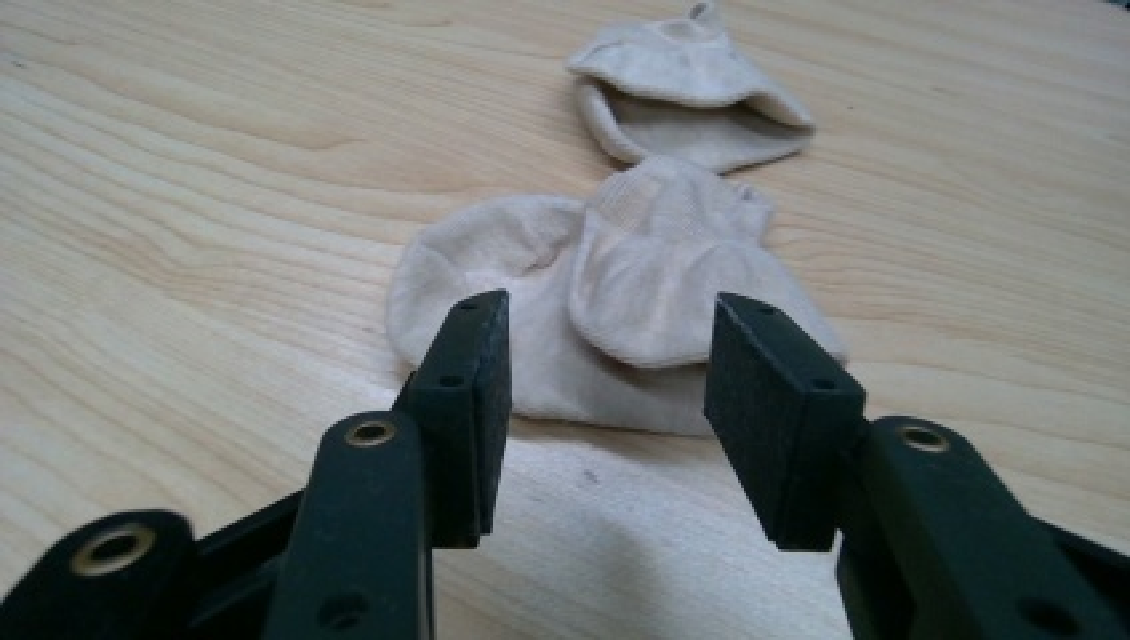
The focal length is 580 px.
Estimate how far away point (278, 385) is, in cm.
14.6
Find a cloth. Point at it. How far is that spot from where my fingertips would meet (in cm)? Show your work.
Where the fingertips would meet: at (609, 353), depth: about 11.2 cm
Cloth: at (675, 100), depth: about 20.3 cm
Ahead = object depth - fingertip depth = 20.3 - 11.2 = 9.1 cm
Right of the fingertips: about 3.0 cm
Down from the fingertips: about -8.4 cm
Distance = sqrt(ahead^2 + right^2 + down^2) = sqrt(9.1^2 + 3.0^2 + (-8.4)^2) = 12.7 cm
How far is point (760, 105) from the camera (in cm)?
21.7
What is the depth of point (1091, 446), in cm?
15.4
